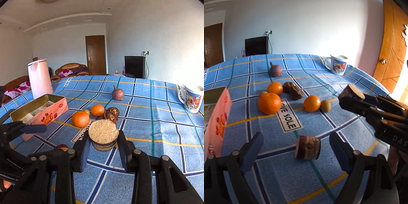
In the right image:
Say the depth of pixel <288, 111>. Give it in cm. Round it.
Roughly 20 cm.
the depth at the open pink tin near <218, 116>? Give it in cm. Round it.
Looks like 11 cm.
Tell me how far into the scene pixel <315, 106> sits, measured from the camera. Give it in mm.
Its depth is about 195 mm.
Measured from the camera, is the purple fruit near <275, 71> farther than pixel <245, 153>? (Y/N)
Y
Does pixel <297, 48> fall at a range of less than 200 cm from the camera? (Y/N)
Y
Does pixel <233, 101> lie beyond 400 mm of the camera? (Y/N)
N
